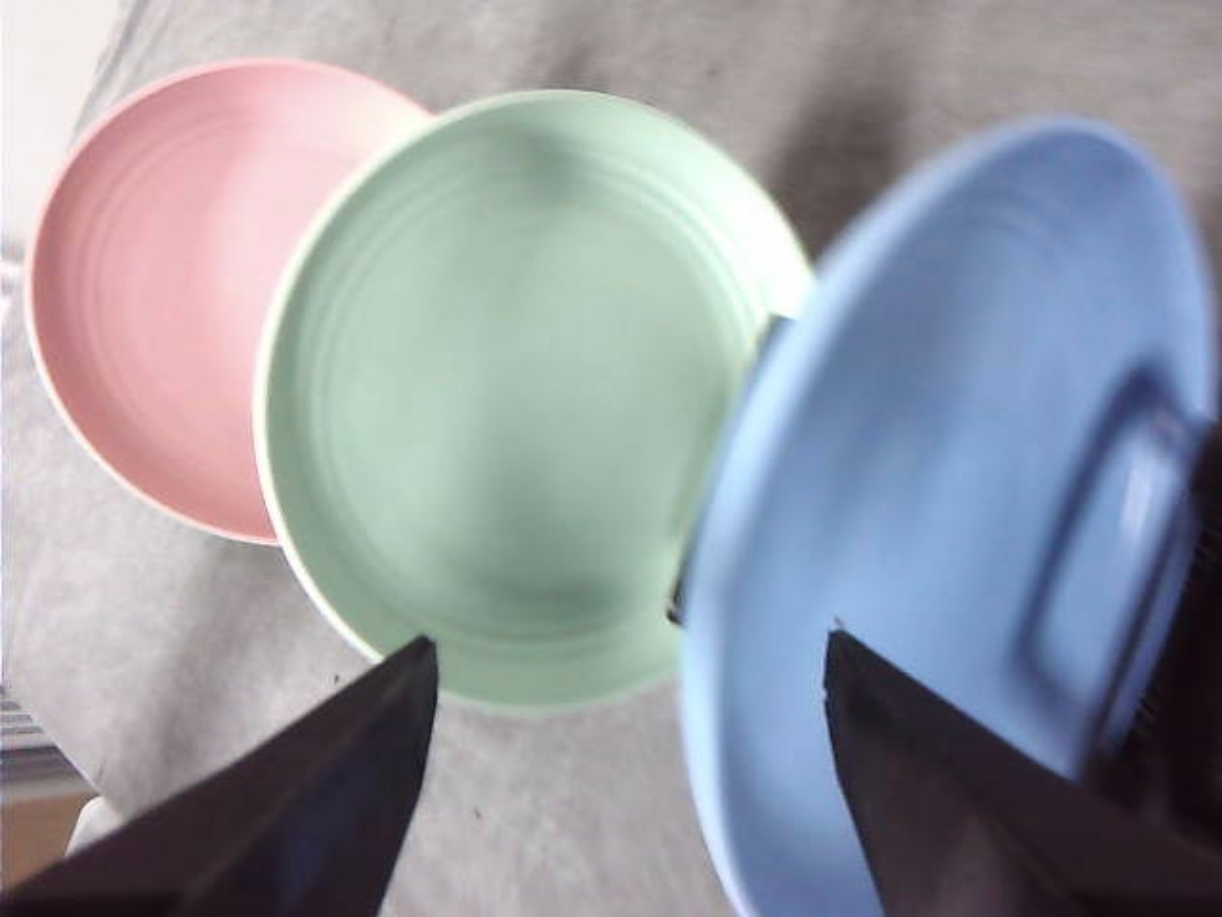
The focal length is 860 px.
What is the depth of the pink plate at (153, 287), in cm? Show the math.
True size ≈ 17.6 cm
Opposite edges: (120, 478), (272, 60)
Apparent size = sqrt((272 - 120)^2 + (478 - 60)^2) = 445 px
Distance = focal length * true size / apparent size = 860 * 17.6 / 445 = 34.0 cm
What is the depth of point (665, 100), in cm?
40.7
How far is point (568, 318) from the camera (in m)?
0.297
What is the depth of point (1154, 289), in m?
0.226
